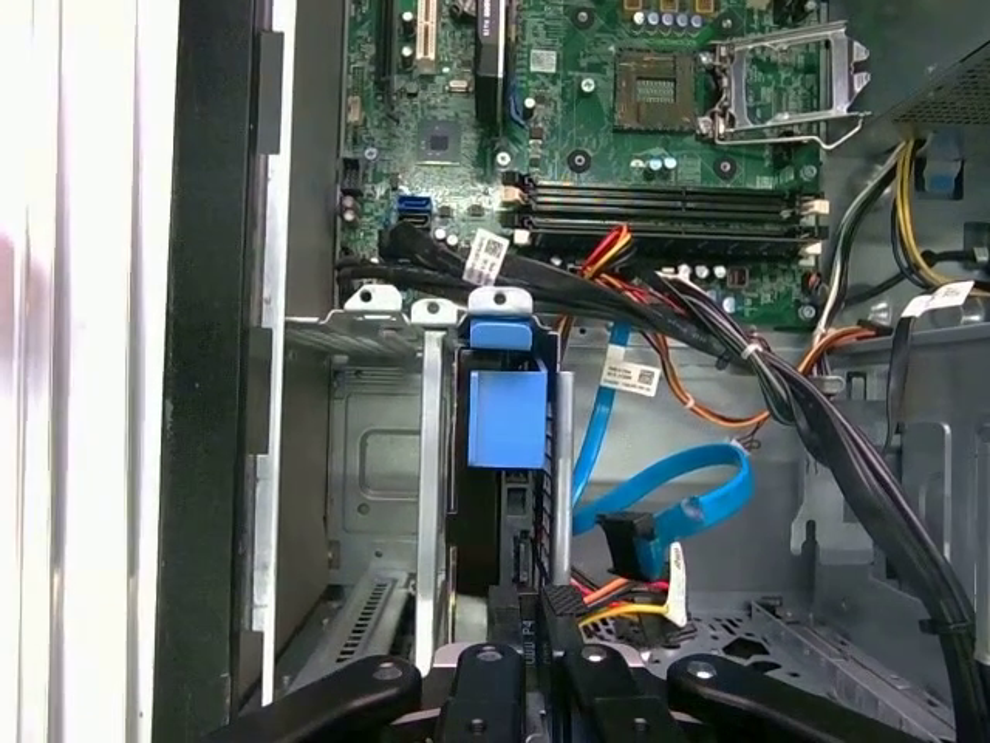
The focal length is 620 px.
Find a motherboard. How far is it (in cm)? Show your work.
Location: (545, 124)
Edges: (339, 164), (820, 164)
Apparent size = 820 − 339 = 481 px
Actual size ≈ 24.4 cm
Distance = focal length × actual size ÷ apparent size = 620 × 24.4 ÷ 481 = 31.5 cm
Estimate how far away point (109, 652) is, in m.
0.32
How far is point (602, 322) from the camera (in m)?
0.32
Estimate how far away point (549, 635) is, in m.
0.13
